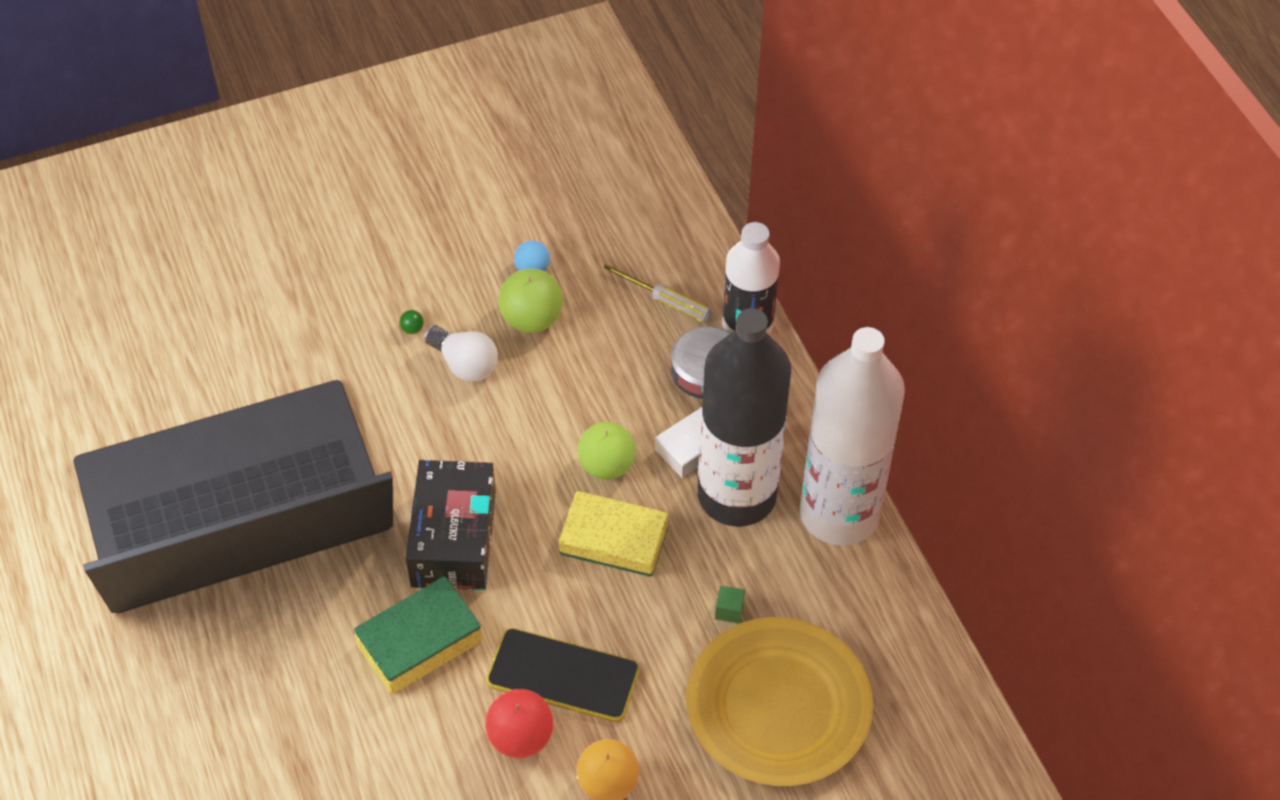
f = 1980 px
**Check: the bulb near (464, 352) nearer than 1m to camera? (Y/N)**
N

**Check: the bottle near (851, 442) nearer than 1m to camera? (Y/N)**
N

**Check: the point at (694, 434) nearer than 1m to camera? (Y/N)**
N

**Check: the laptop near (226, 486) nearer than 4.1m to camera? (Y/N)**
Y

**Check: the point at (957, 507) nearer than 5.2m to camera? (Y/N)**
Y

